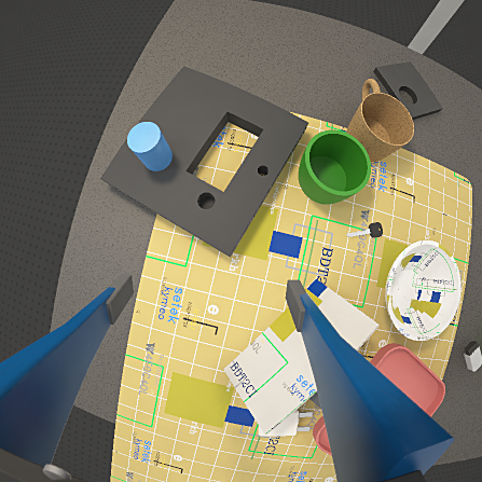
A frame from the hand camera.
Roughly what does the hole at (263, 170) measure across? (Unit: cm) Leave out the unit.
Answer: 1.3
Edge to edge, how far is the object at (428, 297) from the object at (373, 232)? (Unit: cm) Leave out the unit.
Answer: 3.9
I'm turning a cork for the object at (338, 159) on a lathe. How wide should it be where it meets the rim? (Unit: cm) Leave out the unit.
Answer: 6.6
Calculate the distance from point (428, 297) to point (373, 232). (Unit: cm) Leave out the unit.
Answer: 11.4
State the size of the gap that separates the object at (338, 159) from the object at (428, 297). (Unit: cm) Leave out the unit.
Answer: 8.1
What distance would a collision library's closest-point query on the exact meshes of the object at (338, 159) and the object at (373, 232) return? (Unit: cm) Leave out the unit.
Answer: 3.9
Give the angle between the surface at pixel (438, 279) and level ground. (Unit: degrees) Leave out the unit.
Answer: 55
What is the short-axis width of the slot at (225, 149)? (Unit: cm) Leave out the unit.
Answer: 5.0
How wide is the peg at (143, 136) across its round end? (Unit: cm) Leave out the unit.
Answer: 3.5
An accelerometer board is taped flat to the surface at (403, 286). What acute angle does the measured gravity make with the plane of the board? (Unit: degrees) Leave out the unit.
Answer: 90
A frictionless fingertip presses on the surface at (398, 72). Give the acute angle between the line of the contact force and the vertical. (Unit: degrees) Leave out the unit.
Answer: 0
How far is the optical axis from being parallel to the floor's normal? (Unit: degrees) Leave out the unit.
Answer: 6
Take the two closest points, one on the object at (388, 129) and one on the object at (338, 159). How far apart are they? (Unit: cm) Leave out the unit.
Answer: 1.9
